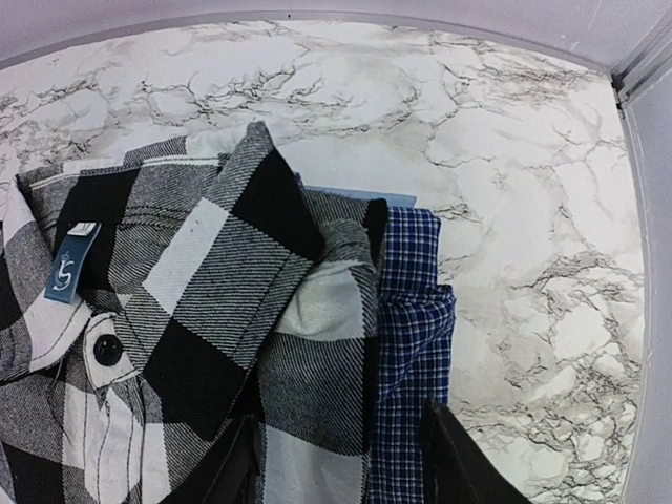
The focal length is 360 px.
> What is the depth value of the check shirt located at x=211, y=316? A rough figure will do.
107 mm
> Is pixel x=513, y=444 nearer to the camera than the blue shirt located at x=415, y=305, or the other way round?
the blue shirt located at x=415, y=305
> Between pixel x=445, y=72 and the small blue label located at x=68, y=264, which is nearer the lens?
the small blue label located at x=68, y=264
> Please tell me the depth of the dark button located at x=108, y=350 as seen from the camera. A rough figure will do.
118 mm
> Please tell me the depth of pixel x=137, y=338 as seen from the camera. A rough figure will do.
113 mm
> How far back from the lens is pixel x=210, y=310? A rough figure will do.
107 mm
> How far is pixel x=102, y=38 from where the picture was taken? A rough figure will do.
309 mm
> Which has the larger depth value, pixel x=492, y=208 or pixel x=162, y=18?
pixel x=162, y=18
